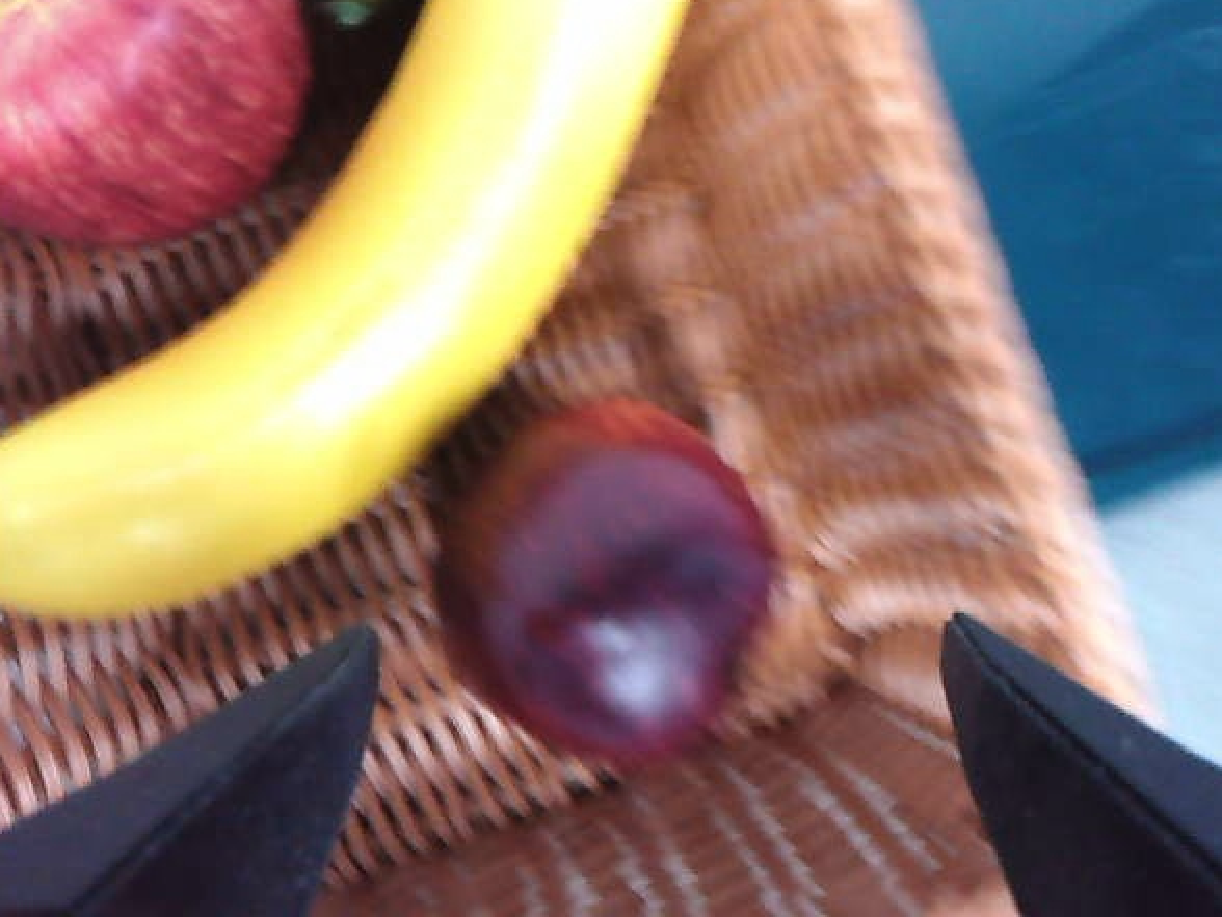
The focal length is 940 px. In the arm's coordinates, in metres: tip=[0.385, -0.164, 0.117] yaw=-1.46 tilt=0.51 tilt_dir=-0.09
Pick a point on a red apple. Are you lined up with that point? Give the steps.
Red apple: pixel (129, 75)
Spot straight below the gripper: (654, 631)
Error right in the image: about -0.077 m
Error up in the image: about 0.082 m
Image right, in the arm's axes = (cos(yaw), sin(yaw)) = (cos(-1.46), sin(-1.46)) = (0.111, -0.994)
Image up, in the arm's axes = (-sin(yaw), cos(yaw)) = (0.994, 0.111)
Move = error right * image right + error up * image up = -0.077 * (0.111, -0.994) + 0.082 * (0.994, 0.111) = (0.073, 0.086) m
New position = tip + move = (0.385, -0.164) + (0.073, 0.086) = (0.458, -0.078) m
Length of the move = sqrt(0.073^2 + 0.086^2) = 0.113 m
Lined up (within 0.02 m)? 0.113 >= 0.02, so no
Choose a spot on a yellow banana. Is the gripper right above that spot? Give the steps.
Yellow banana: pixel (335, 358)
Spot straight below the gripper: (654, 631)
Error right in the image: about -0.051 m
Error up in the image: about 0.045 m
Image right, in the arm's axes = (cos(yaw), sin(yaw)) = (cos(-1.46), sin(-1.46)) = (0.111, -0.994)
Image up, in the arm's axes = (-sin(yaw), cos(yaw)) = (0.994, 0.111)
Move = error right * image right + error up * image up = -0.051 * (0.111, -0.994) + 0.045 * (0.994, 0.111) = (0.039, 0.056) m
New position = tip + move = (0.385, -0.164) + (0.039, 0.056) = (0.424, -0.108) m
Length of the move = sqrt(0.039^2 + 0.056^2) = 0.068 m
Lined up (within 0.02 m)? 0.068 >= 0.02, so no
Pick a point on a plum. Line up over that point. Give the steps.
Plum: pixel (609, 581)
Spot straight below the gripper: (654, 631)
Error right in the image: about -0.006 m
Error up in the image: about 0.008 m
Image right, in the arm's axes = (cos(yaw), sin(yaw)) = (cos(-1.46), sin(-1.46)) = (0.111, -0.994)
Image up, in the arm's axes = (-sin(yaw), cos(yaw)) = (0.994, 0.111)
Move = error right * image right + error up * image up = -0.006 * (0.111, -0.994) + 0.008 * (0.994, 0.111) = (0.007, 0.007) m
New position = tip + move = (0.385, -0.164) + (0.007, 0.007) = (0.392, -0.157) m
Length of the move = sqrt(0.007^2 + 0.007^2) = 0.010 m
Lined up already (within 0.02 m)? 0.010 < 0.02, so yes
